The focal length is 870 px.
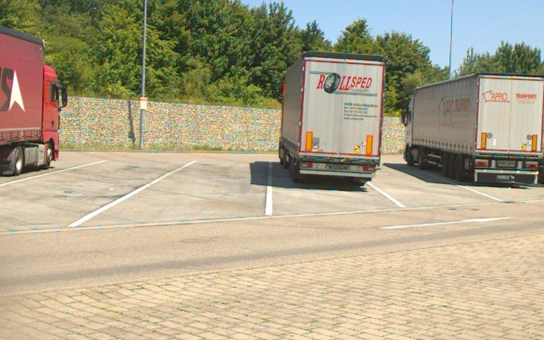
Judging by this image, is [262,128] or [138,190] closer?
[138,190]

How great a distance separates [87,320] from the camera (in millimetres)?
6770

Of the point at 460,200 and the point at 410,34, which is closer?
the point at 460,200

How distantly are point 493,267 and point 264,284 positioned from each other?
3028 mm

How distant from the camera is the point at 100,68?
49802 mm

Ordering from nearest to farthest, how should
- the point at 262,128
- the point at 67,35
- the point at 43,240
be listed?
the point at 43,240
the point at 67,35
the point at 262,128

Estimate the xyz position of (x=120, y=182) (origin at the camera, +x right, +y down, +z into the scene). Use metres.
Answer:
(-4.48, 0.34, 25.86)

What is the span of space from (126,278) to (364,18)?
62252 millimetres

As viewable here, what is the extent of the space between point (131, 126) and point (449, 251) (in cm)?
3828

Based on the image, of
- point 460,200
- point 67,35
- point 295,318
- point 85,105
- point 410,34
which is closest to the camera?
point 295,318

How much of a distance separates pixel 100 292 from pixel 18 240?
5899mm

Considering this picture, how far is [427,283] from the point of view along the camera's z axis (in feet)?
29.2

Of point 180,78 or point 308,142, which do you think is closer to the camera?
point 308,142

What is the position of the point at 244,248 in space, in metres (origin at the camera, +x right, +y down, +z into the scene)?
(-0.40, 1.08, 12.67)

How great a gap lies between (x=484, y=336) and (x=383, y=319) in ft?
2.84

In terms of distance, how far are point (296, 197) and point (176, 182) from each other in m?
4.69

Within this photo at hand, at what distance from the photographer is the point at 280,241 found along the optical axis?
1344 centimetres

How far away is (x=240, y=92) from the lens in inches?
2286

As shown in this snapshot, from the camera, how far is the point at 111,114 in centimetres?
4765

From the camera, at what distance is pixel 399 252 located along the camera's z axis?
11184 mm

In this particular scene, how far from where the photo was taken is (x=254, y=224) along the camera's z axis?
16762 mm

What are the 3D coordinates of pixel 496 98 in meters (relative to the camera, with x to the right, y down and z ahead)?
(8.24, -2.50, 31.88)

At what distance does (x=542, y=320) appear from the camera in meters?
7.28
